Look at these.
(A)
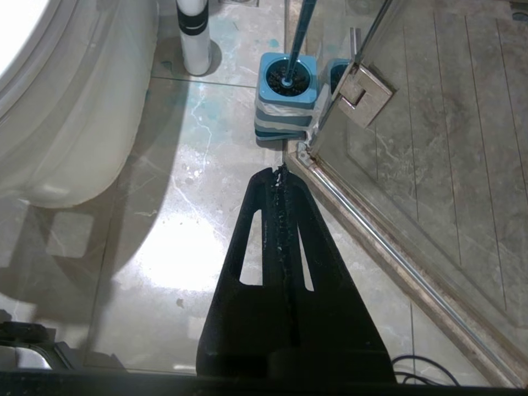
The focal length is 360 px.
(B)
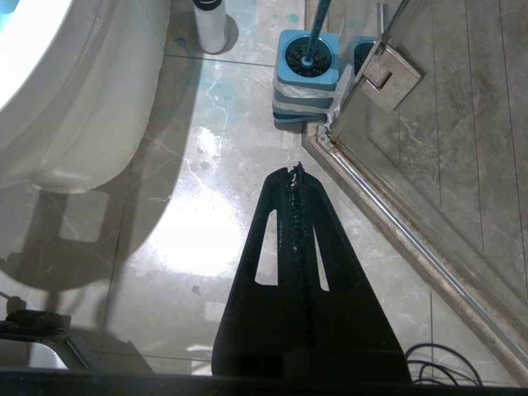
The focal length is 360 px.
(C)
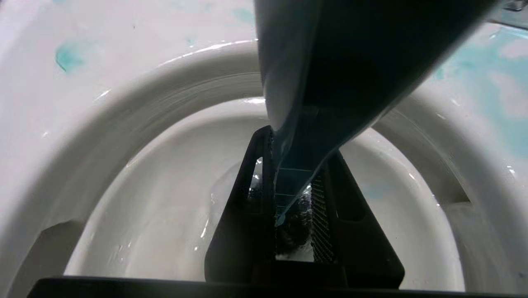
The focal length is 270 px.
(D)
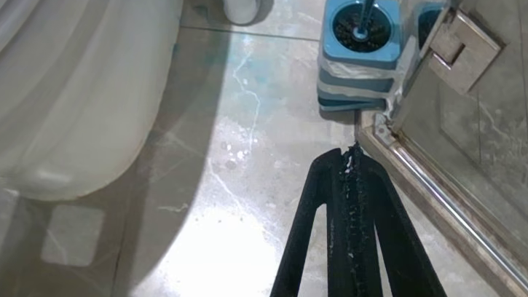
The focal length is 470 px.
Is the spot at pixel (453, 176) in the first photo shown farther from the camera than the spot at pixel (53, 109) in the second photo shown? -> Yes.
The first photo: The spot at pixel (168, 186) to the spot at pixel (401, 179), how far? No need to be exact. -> 44 cm.
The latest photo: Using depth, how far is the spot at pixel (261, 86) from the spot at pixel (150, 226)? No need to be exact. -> 29 cm.
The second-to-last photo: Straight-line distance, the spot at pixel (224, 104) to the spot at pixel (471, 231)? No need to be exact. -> 19 cm.
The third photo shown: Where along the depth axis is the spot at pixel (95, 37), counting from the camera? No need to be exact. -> 13 cm.
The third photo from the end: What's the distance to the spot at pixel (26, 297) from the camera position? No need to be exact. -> 61 cm.
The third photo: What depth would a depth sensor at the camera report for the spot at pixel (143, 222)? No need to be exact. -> 21 cm.
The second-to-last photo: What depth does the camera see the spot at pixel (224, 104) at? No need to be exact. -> 20 cm.
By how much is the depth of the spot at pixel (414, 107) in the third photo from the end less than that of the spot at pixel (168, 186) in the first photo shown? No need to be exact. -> 27 cm.
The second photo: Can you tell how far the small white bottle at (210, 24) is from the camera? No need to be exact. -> 67 cm.
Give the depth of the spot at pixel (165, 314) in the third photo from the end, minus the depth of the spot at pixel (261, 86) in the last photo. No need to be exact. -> -17 cm.
